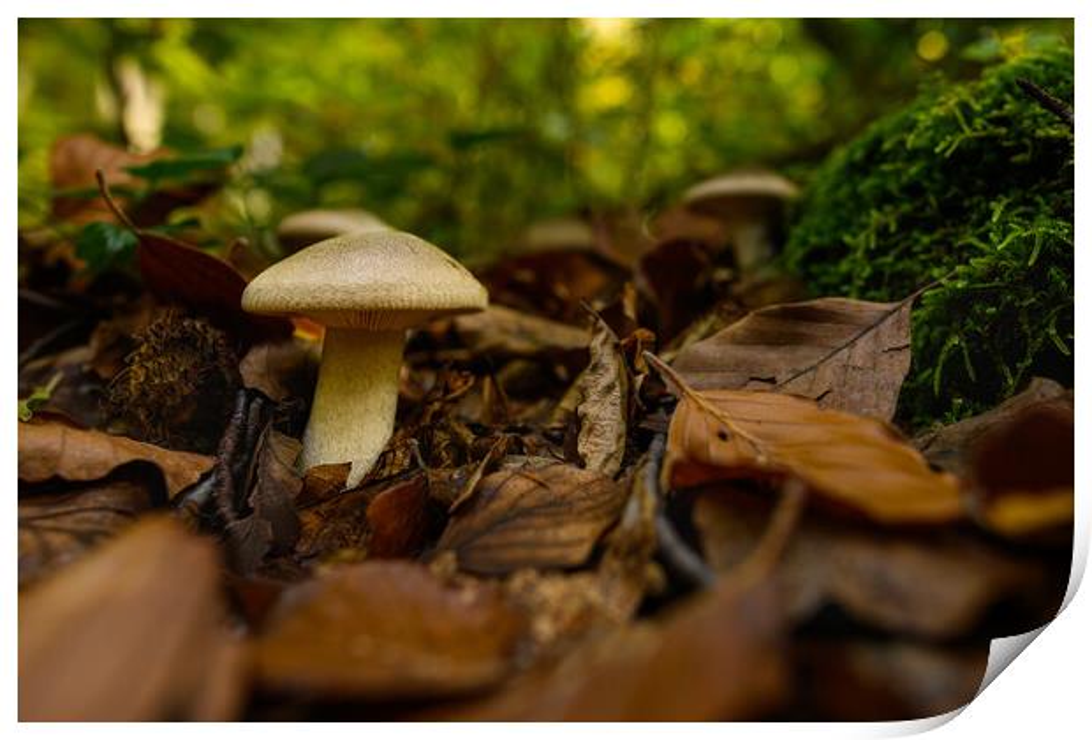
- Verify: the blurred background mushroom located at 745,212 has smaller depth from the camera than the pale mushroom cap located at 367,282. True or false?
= False
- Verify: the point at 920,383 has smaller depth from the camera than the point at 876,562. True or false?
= False
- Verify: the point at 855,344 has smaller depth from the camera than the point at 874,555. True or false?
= False
